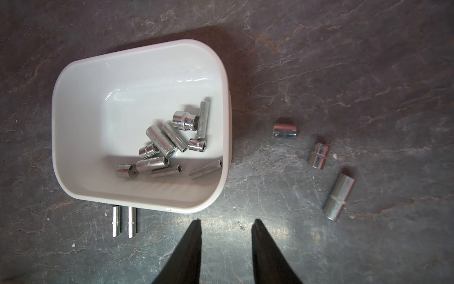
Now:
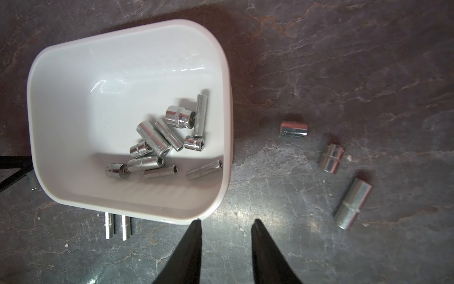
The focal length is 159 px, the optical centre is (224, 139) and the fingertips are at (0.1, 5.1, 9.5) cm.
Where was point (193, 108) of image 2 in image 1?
[196, 113]
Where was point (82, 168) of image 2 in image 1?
[94, 169]
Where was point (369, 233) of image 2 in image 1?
[356, 225]
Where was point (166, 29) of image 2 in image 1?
[175, 47]
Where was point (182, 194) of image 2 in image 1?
[186, 190]
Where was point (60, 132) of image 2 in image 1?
[77, 135]
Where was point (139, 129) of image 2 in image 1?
[148, 132]
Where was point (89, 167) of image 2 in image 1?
[101, 168]
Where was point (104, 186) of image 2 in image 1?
[114, 184]
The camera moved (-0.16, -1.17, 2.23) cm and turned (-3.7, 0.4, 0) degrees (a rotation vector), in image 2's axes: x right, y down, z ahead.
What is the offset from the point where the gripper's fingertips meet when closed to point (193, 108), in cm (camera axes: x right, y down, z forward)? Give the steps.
In image 1: (196, 113)
Lens distortion: small
Without the rotation = (196, 113) rotated by (3.7, -0.4, 0) degrees = (194, 102)
Disparity in y = 102 − 108 = -6 px, too small to triangulate
Depth by eye ≈ 19.9 cm
Right of the camera ≈ -3.8 cm
Down from the camera ≈ -3.5 cm
Offset = (right, down, depth) − fingertips = (-3.8, -3.5, 19.9) − (0.1, 5.1, 9.5) = (-3.9, -8.6, 10.4) cm
Between the fingers? no
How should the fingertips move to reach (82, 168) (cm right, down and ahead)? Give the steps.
In image 1: (94, 169)
Lens distortion: small, but non-square pixels can throw off triangulation
Depth by eye ≈ 22.5 cm
Right of the camera ≈ -20.1 cm
Down from the camera ≈ 3.9 cm
Offset = (right, down, depth) − fingertips = (-20.1, 3.9, 22.5) − (0.1, 5.1, 9.5) = (-20.2, -1.2, 13.0) cm
Between the fingers? no
